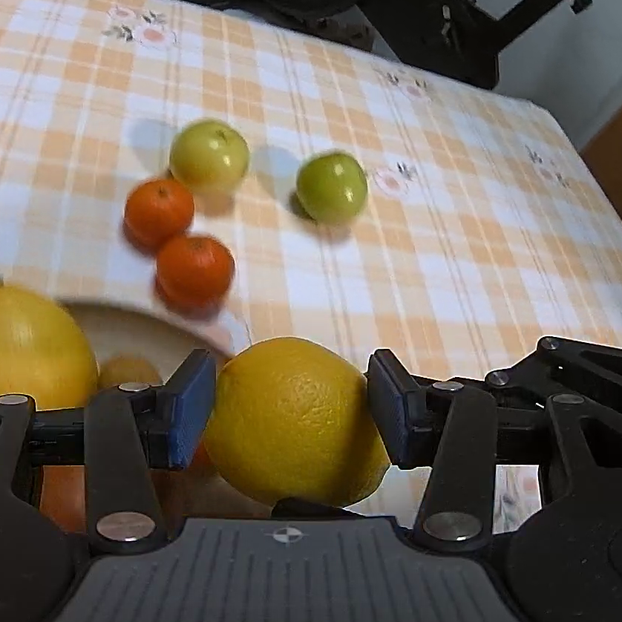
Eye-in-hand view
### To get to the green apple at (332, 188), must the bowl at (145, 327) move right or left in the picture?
right

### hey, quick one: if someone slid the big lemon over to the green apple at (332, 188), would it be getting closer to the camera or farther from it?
farther

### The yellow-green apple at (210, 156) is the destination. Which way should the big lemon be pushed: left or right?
right

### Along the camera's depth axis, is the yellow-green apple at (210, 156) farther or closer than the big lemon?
farther

